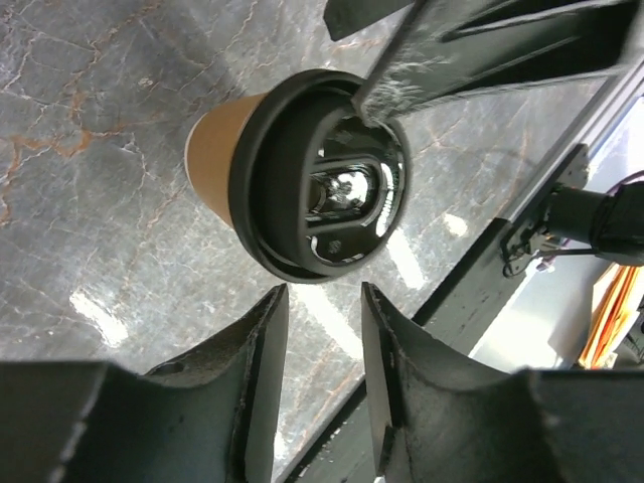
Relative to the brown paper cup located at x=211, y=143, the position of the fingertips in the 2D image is lower.
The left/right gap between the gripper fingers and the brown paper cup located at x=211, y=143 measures 4.9 centimetres left.
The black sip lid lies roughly 3.6 centimetres from the fingertips.
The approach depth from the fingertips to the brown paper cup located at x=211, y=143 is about 6.2 centimetres.
